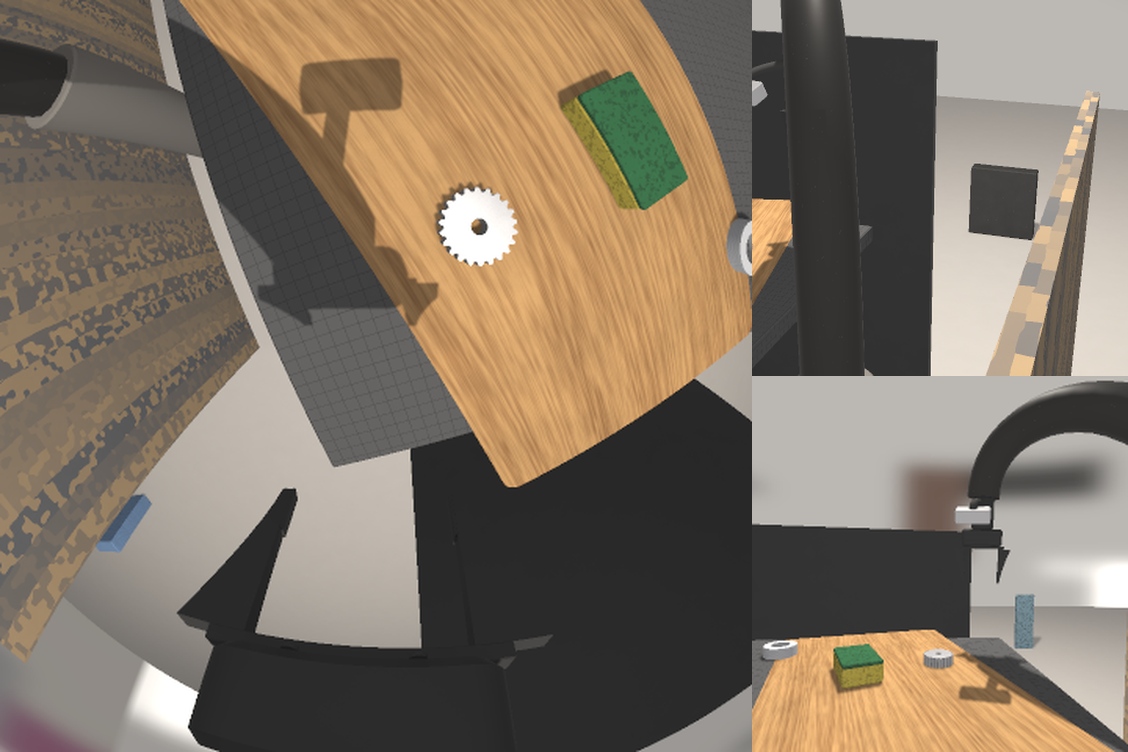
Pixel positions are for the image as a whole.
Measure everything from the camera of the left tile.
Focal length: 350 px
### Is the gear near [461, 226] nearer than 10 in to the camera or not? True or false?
True.

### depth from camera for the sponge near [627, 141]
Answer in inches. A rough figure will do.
About 6 in.

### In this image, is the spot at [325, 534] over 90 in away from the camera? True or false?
False.

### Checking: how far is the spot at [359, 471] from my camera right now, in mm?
Somewhere near 1129 mm.

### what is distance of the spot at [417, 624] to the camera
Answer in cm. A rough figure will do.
Looks like 159 cm.

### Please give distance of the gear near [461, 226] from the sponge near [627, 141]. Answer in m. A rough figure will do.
~0.14 m

